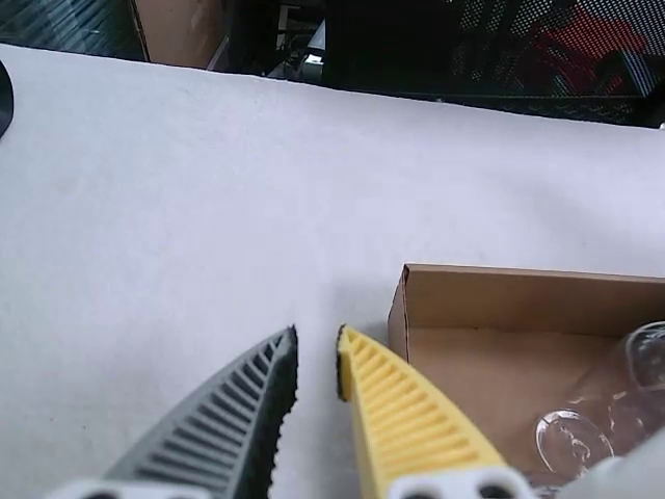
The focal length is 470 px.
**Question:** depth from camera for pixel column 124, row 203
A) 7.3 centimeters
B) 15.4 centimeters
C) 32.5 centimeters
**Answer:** C)

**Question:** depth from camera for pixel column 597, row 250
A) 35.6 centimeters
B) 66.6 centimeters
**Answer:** A)

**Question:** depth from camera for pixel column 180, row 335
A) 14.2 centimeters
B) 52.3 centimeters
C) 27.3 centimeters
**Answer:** C)

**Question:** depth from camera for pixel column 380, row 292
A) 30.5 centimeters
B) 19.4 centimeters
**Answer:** A)

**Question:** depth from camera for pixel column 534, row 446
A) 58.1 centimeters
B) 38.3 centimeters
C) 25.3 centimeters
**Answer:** C)

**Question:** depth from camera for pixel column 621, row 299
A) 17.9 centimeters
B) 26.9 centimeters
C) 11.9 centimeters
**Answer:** B)

